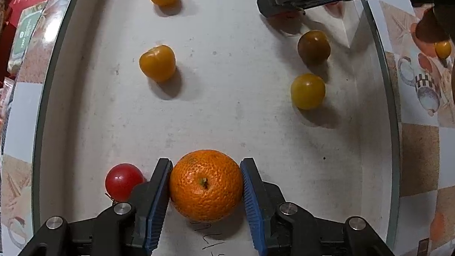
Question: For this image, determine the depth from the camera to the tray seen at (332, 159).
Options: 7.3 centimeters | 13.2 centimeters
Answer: 13.2 centimeters

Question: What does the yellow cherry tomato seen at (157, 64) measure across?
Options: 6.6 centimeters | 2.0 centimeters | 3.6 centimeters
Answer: 2.0 centimeters

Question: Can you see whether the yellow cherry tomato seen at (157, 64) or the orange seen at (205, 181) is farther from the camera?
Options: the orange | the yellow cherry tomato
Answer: the yellow cherry tomato

